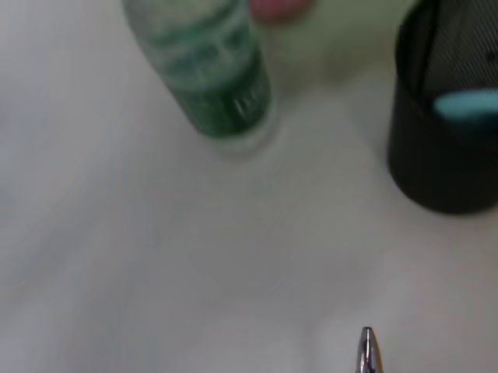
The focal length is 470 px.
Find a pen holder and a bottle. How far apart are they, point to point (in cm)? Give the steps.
Pen holder: pixel (443, 165), depth ≈ 23.5 cm
Bottle: pixel (199, 43), depth ≈ 22.2 cm
Difference in the image plane ≈ 13.2 cm
Depth difference = 23.5 − 22.2 = 1.3 cm
Straight-line distance = √(difference in the image plane² + depth difference²) = √(13.2² + 1.3²) = 13.3 cm
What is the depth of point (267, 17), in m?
0.340
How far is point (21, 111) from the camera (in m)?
0.369
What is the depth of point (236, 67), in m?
0.244
